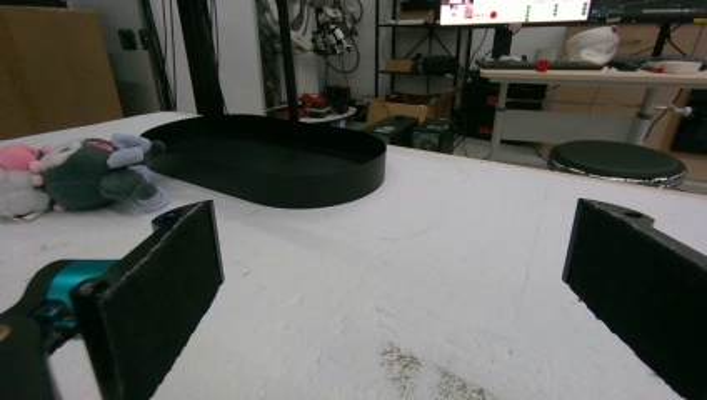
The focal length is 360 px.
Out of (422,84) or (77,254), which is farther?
(422,84)

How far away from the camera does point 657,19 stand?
4.446 feet

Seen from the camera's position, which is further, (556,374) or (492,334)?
(492,334)

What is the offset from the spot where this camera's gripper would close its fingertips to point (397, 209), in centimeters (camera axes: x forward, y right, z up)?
(18.5, 2.8, -0.1)

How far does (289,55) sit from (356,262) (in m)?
0.28

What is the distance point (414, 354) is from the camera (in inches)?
6.47

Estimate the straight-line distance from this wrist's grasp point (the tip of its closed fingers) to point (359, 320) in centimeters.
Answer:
9.1

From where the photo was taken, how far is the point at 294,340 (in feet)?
0.57

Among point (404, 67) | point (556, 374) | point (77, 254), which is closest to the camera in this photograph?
point (556, 374)

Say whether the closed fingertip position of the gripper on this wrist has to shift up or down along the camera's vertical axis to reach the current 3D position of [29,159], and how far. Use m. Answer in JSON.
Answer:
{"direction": "up", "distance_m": 0.038}

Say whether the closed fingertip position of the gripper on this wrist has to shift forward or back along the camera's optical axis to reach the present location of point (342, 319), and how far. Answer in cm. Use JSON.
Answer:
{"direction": "forward", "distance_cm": 7.3}

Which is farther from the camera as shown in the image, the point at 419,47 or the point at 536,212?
the point at 419,47

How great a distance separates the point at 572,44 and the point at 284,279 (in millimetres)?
1727

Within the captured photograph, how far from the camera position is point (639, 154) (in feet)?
3.25

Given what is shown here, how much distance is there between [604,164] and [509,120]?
81.6 cm

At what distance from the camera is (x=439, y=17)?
1.57 metres

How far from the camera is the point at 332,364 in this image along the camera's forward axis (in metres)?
0.16

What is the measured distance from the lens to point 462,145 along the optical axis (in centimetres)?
244.5

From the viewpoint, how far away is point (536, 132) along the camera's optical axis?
1.67 meters

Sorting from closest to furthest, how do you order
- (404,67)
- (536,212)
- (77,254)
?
(77,254)
(536,212)
(404,67)

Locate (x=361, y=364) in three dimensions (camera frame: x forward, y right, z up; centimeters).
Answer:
(16.0, 0.4, -7.3)

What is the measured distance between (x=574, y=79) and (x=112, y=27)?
6.873 ft

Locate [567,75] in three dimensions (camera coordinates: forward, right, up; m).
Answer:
(1.160, 0.692, 0.399)

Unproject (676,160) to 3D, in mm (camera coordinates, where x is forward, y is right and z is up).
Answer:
(932, 837, 100)

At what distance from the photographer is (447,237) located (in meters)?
0.26

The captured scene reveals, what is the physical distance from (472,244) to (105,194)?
11.11 inches

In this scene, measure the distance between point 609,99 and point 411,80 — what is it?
140.9 cm
